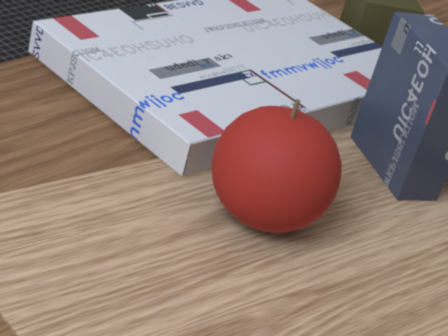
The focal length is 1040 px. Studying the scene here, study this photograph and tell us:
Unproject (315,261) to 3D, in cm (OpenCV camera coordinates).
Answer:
(4.6, 4.7, 52.3)

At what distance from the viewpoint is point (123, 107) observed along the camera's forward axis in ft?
1.909

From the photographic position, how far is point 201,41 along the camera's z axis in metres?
0.658

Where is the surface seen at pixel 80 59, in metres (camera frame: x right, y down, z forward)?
(-0.083, -0.063, 0.601)

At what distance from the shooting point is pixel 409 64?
0.584 meters

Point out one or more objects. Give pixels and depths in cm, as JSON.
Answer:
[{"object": "box", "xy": [207, 68], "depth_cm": 62.8}]

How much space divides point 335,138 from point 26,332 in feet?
0.891

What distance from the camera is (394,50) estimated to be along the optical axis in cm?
59.9

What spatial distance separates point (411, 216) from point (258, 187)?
0.123m

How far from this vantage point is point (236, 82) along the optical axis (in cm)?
62.1

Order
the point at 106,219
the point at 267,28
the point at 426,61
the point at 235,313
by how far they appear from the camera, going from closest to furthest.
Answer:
1. the point at 235,313
2. the point at 106,219
3. the point at 426,61
4. the point at 267,28

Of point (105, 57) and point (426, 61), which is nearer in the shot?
point (426, 61)

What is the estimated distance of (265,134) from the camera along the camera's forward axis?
503 millimetres

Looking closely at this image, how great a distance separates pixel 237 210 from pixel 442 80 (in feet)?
0.444

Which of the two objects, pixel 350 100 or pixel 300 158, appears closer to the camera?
pixel 300 158

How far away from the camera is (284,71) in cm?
65.1

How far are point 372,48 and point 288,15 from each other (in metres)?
0.064

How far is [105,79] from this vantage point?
0.588 metres
